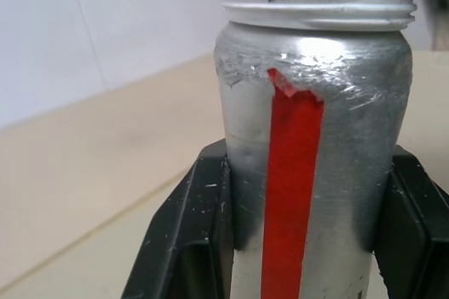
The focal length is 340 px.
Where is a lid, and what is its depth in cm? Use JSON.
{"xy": [289, 3], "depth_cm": 5.8}
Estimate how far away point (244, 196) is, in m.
0.076
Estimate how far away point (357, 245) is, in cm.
7.7
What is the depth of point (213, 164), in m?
0.077
